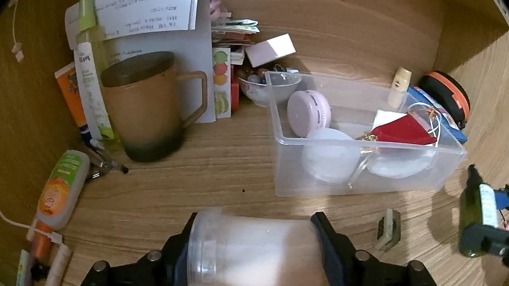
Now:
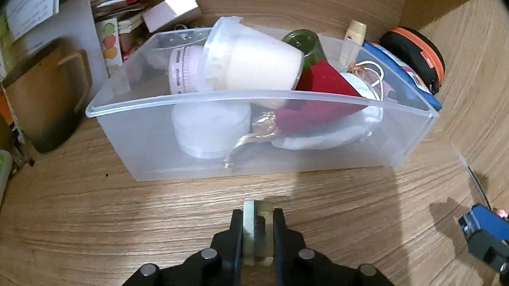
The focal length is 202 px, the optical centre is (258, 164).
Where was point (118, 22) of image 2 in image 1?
[231, 53]
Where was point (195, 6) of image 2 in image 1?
[293, 51]
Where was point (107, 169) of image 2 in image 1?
[241, 186]
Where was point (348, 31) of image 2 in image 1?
[396, 76]
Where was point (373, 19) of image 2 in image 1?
[415, 65]
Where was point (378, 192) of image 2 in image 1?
[428, 206]
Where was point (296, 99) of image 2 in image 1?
[402, 149]
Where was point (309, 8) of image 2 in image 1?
[368, 56]
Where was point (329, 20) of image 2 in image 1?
[382, 66]
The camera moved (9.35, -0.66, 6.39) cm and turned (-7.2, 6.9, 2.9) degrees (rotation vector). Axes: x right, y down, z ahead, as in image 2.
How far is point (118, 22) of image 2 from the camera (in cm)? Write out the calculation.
In image 1: (231, 53)
Lens distortion: too large to triangulate
Estimated depth ≈ 14.8 cm
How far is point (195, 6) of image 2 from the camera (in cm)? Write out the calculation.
In image 1: (293, 51)
Lens distortion: too large to triangulate
Estimated depth ≈ 18.9 cm
